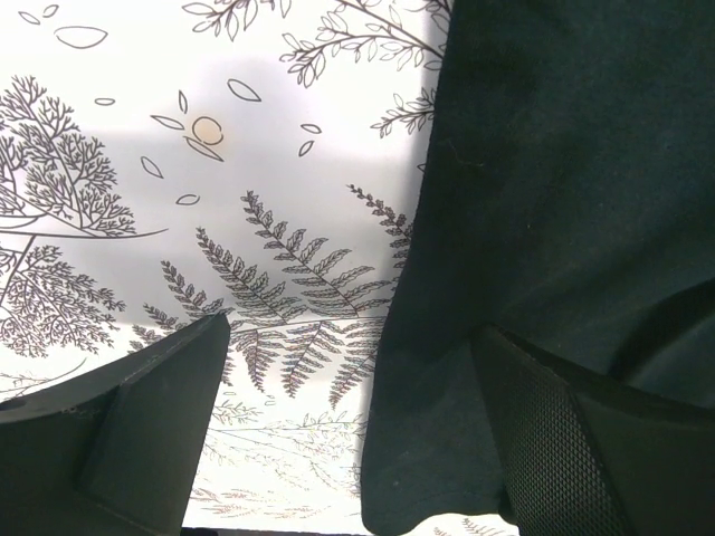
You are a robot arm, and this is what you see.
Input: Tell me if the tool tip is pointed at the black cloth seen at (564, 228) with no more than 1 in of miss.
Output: No.
